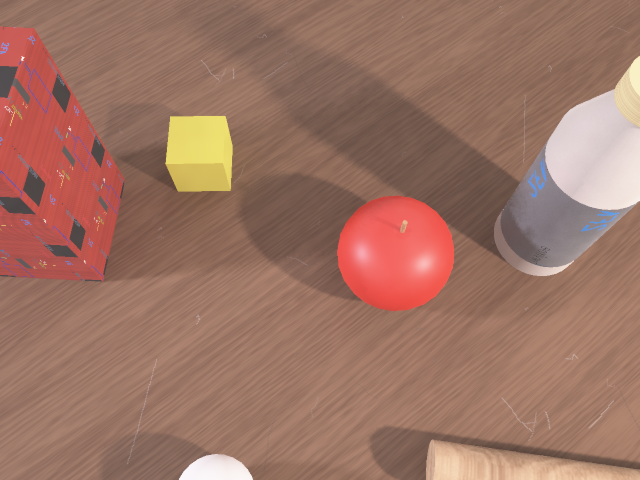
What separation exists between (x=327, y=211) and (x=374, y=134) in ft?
0.221

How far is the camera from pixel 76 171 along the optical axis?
30.7 cm

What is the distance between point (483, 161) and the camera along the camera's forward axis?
38.9cm

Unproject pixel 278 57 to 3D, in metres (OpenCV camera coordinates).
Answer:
(-0.030, -0.133, 0.424)

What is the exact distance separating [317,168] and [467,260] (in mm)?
114

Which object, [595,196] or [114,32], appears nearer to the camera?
[595,196]

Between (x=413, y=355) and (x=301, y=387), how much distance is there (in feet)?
0.220

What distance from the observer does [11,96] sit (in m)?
0.242

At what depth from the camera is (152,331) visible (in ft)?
1.116

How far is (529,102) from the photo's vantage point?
40.9cm

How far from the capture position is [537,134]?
1.306ft

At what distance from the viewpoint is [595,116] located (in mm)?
253

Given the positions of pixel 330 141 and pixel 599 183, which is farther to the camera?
pixel 330 141

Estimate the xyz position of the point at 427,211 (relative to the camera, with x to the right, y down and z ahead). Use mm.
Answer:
(58, -15, 312)

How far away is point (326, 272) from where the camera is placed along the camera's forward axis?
356mm

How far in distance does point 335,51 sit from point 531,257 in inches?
8.12

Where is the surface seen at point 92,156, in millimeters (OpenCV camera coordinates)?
(-128, -47, 326)

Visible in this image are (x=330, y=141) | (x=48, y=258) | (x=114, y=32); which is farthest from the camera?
(x=114, y=32)

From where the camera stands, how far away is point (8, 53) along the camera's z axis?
0.820ft

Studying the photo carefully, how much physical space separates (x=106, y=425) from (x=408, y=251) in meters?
0.190

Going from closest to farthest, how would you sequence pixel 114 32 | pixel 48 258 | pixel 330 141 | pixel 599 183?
pixel 599 183
pixel 48 258
pixel 330 141
pixel 114 32

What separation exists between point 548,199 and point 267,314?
16.8cm
